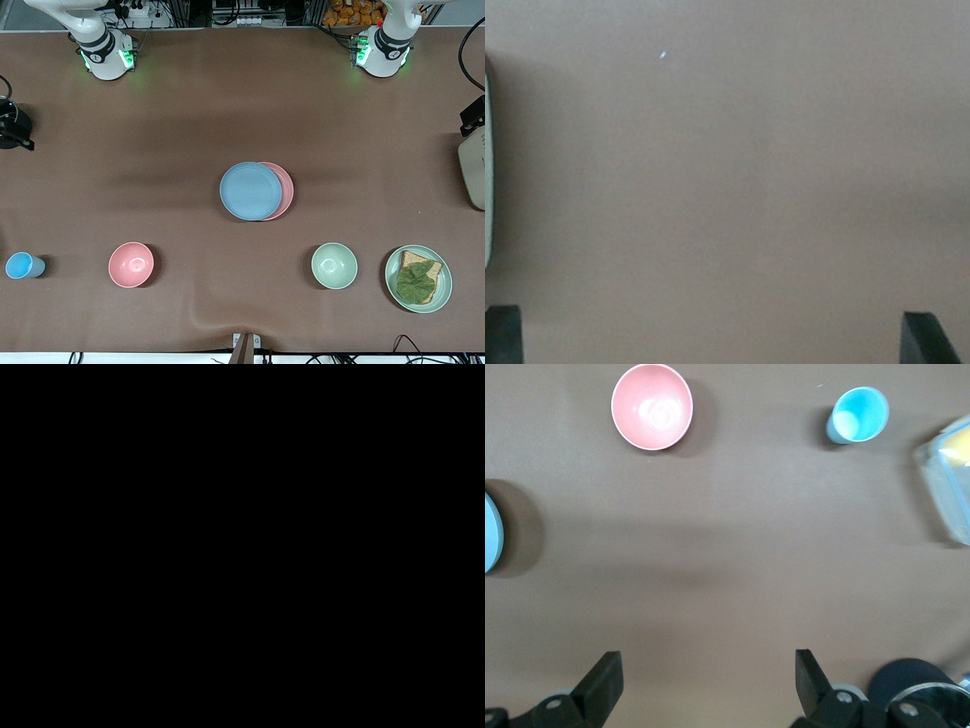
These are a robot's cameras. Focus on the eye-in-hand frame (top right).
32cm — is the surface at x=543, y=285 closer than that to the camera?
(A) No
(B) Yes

A

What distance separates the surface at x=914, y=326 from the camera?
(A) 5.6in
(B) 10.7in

A

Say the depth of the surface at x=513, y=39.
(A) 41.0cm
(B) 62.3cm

B

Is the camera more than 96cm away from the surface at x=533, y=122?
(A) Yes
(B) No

B

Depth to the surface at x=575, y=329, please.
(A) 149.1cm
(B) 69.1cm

B

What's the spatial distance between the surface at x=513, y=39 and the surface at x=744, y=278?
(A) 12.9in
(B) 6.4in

A

